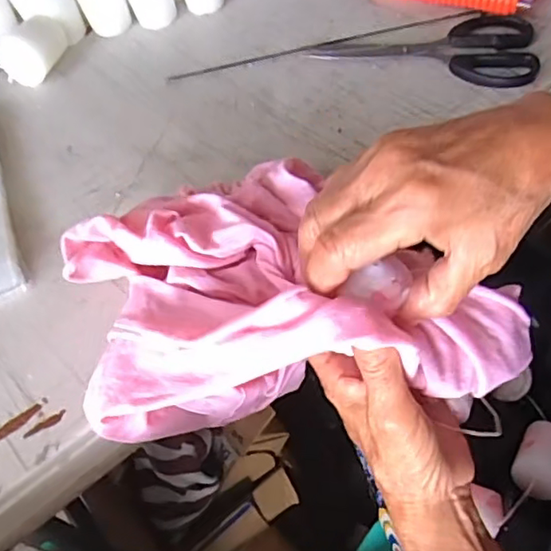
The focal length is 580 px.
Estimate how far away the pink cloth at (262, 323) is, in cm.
31.0
